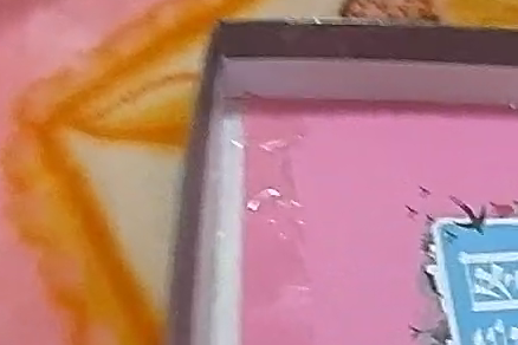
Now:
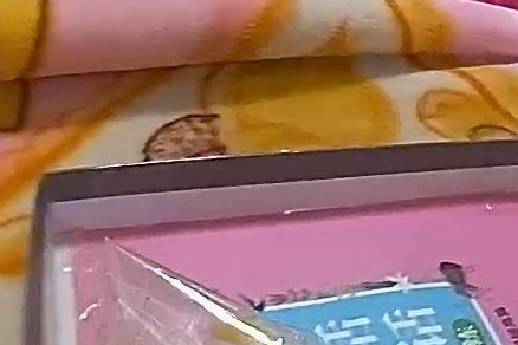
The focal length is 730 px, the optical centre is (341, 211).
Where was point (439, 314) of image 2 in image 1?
out of view
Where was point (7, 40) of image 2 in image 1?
out of view
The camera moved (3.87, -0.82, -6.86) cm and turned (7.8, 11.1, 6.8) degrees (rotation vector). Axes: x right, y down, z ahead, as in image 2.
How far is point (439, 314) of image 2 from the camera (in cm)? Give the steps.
Same point in image 1: out of view, so can't triangulate
Estimated depth ≈ 34.4 cm
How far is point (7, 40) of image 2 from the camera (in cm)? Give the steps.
Same point in image 1: out of view, so can't triangulate
Estimated depth ≈ 37.7 cm
